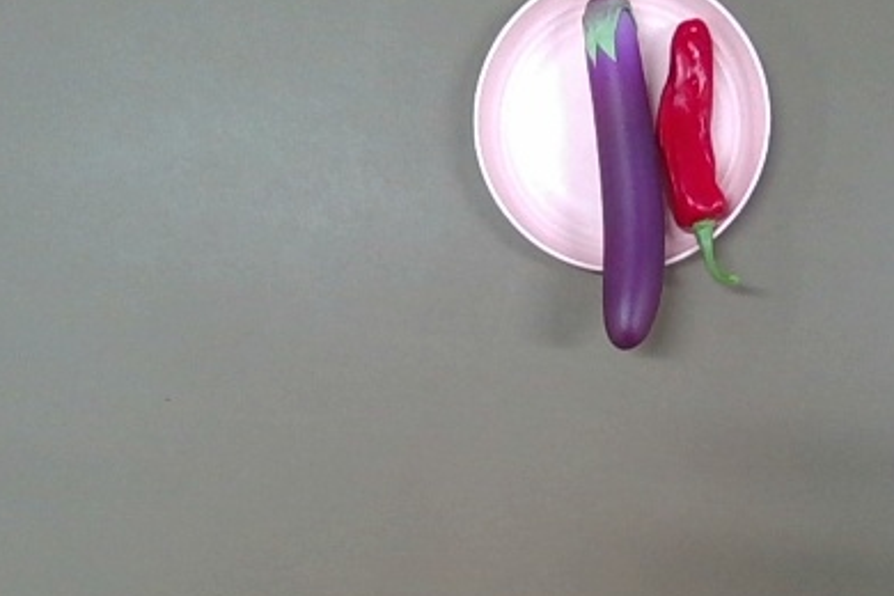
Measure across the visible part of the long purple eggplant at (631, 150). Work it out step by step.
Real size ≈ 3.7 cm
Endpoints: (599, 153), (656, 149)
Size in pixels = √((656 − 599)² + (153 − 149)²) = 57 px
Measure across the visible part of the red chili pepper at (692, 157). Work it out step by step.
Real size ≈ 15.1 cm
Endpoints: (677, 27), (704, 259)
Size in pixels = √((704 − 677)² + (259 − 27)²) = 234 px
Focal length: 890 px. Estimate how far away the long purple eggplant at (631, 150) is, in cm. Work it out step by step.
Distance = focal length × real size ÷ size in pixels = 890 × 3.7 ÷ 57 = 57.8 cm
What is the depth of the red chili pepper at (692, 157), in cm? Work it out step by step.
Distance = focal length × real size ÷ size in pixels = 890 × 15.1 ÷ 234 = 57.4 cm
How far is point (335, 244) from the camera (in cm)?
63.2
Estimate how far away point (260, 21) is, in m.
0.612
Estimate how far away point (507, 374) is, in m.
0.643
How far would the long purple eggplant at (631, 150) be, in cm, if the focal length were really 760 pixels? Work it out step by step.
Distance = focal length × real size ÷ size in pixels = 760 × 3.7 ÷ 57 = 49.3 cm
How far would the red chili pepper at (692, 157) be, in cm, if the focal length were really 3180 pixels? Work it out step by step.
Distance = focal length × real size ÷ size in pixels = 3180 × 15.1 ÷ 234 = 205.2 cm
